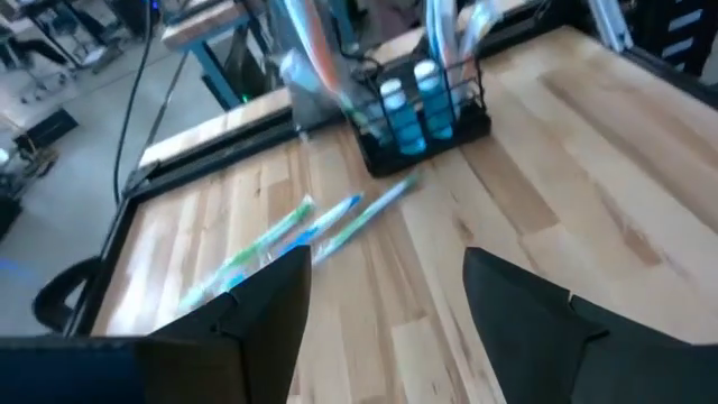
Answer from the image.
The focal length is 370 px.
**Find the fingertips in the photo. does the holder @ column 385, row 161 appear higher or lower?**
higher

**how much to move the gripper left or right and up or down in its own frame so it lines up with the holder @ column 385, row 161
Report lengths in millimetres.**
17 millimeters right / 42 millimeters down

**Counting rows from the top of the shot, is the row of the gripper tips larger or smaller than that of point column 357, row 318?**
smaller

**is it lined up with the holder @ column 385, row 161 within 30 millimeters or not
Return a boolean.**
false

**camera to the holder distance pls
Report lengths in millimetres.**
about 431 millimeters

